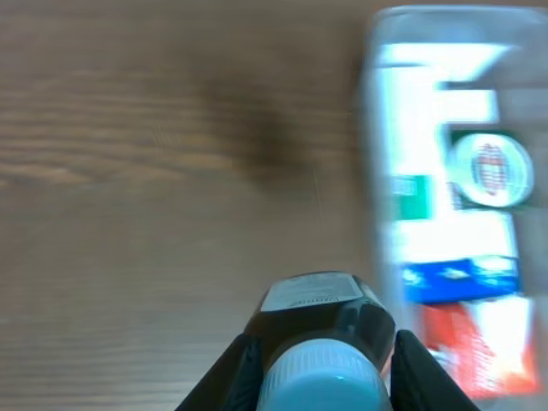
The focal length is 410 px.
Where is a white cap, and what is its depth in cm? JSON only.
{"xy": [325, 396], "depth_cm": 7.4}
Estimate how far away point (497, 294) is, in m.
0.313
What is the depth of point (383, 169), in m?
0.292
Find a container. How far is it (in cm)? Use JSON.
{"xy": [491, 230], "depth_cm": 31.8}
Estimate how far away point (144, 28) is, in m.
0.349
